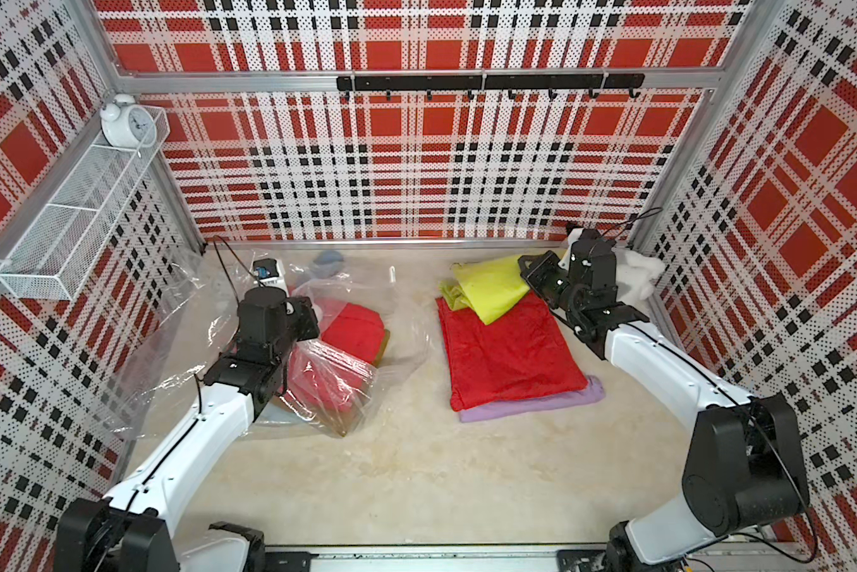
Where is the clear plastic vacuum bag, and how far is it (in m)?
(373, 342), 0.972 m
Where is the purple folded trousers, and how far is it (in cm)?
(485, 412), 90.9 cm
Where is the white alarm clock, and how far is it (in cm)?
(129, 124), 81.7 cm
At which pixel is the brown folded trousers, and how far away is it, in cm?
(342, 424), 83.1 cm
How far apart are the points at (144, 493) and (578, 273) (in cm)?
60.7
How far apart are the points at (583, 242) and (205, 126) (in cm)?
81.4
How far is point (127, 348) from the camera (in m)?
0.971
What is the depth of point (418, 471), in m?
0.862
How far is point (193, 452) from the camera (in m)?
0.481
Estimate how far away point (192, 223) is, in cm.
121.2
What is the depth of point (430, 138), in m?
1.053
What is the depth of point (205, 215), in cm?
120.2
